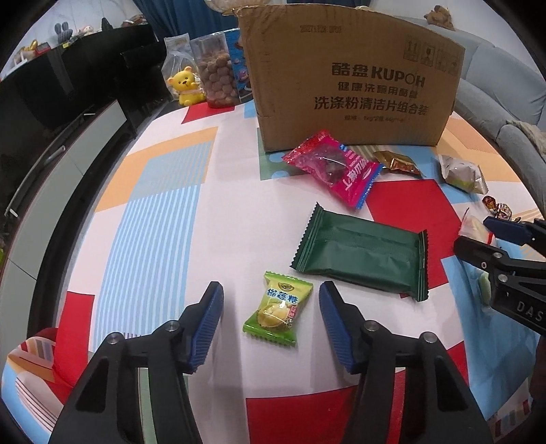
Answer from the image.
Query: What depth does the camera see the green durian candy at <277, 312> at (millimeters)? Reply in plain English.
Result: 108 mm from the camera.
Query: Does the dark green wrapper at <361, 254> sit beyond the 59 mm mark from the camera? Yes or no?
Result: Yes
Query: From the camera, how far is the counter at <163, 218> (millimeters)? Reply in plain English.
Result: The camera is 181 mm from the counter at <163, 218>.
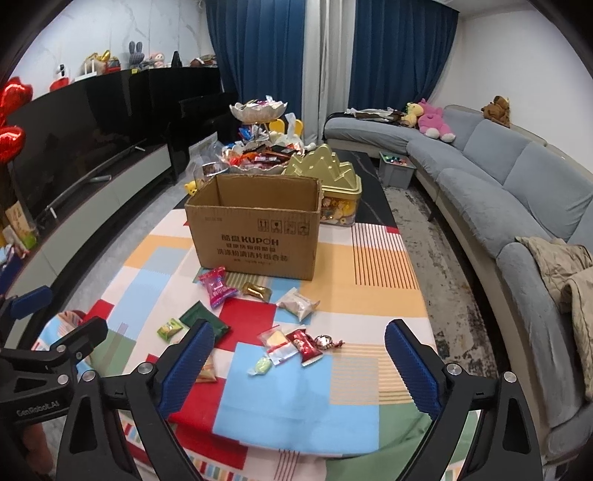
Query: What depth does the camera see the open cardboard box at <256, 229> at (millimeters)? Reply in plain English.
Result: 366 mm from the camera.
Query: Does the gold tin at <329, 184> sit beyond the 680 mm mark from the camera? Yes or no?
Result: No
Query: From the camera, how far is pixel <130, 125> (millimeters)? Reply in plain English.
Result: The camera is 1264 mm from pixel <130, 125>.
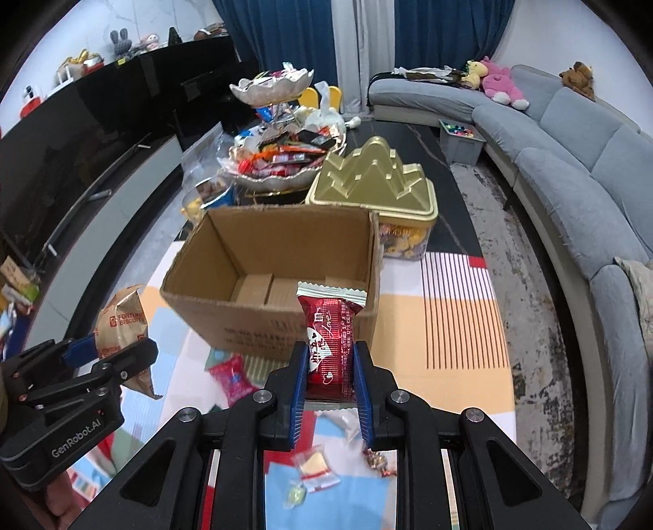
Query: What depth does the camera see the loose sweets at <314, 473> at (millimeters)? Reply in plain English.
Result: 238 mm from the camera.
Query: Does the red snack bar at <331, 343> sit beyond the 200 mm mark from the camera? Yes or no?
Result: No
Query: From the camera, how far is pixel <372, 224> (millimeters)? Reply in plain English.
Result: The camera is 280 mm from pixel <372, 224>.
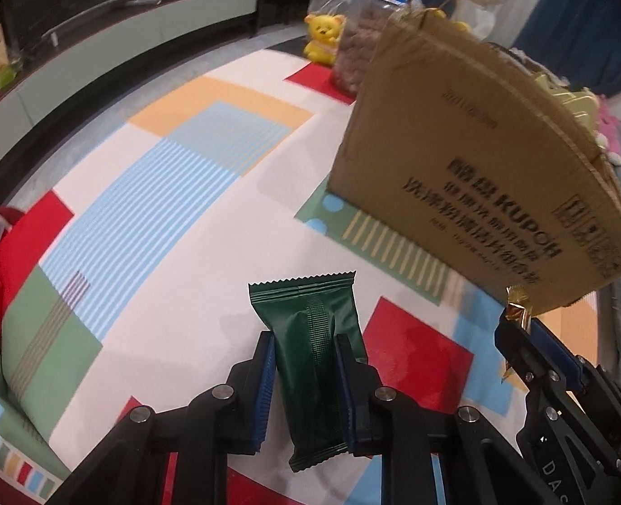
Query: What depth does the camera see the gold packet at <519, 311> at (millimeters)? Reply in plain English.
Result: 123 mm from the camera.
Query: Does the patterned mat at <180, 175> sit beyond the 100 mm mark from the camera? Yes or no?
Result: Yes
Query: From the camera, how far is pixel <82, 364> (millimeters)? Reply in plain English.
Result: The camera is 131 mm from pixel <82, 364>.
